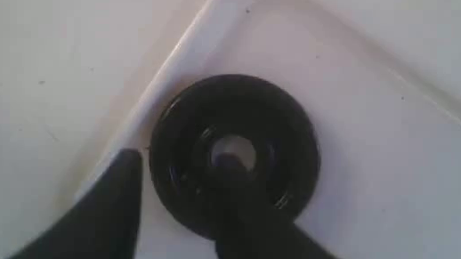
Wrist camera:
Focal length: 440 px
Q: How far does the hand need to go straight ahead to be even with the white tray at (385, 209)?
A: 0.099 m
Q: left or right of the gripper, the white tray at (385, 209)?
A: right
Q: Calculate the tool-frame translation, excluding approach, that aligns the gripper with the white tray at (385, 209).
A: right by 0.113 m / down by 0.072 m
